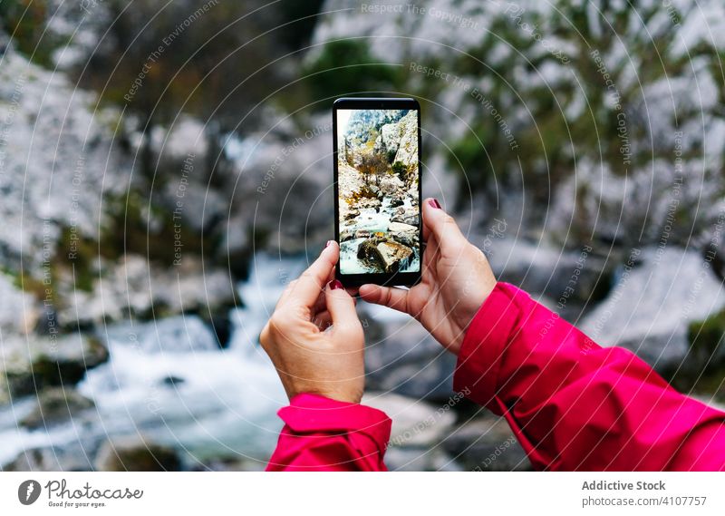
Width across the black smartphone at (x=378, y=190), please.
around 7.8 cm

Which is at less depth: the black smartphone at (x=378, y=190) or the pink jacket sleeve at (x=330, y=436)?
the pink jacket sleeve

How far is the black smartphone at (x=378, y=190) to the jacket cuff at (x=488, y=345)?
around 17.5 cm

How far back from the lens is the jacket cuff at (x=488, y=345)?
around 65.1 cm

